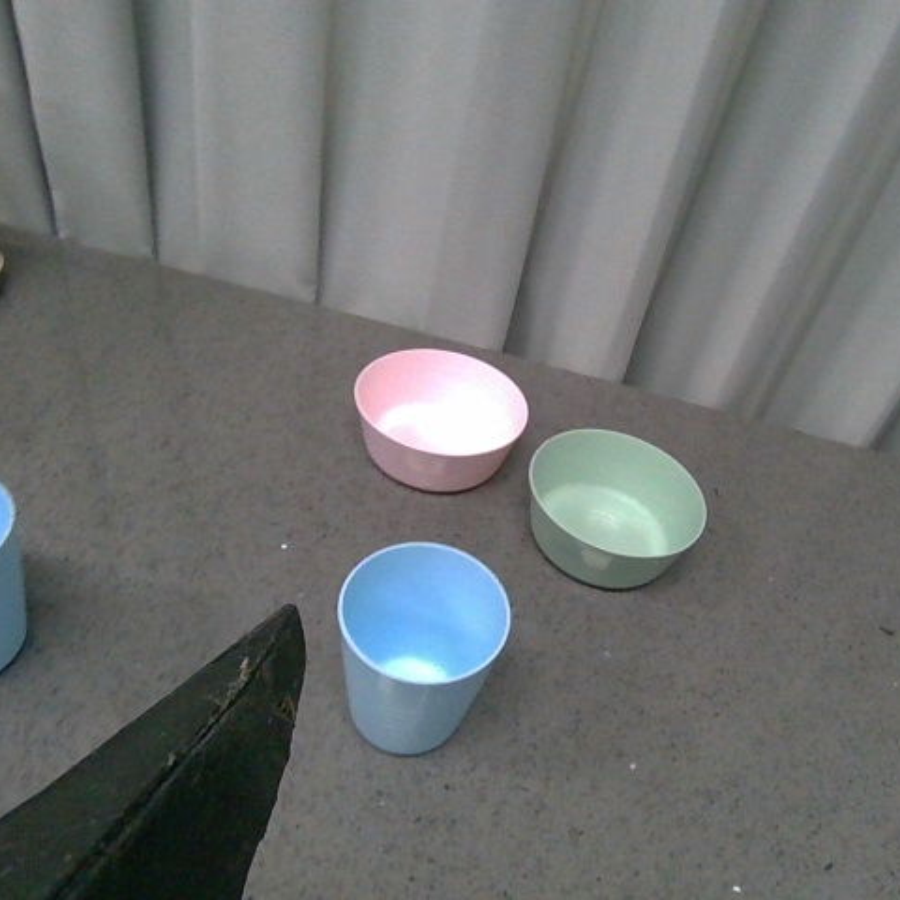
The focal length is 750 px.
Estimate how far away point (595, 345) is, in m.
0.666
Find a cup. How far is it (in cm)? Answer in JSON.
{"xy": [420, 608], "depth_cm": 38.5}
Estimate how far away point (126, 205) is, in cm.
62.4
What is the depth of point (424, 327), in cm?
66.9
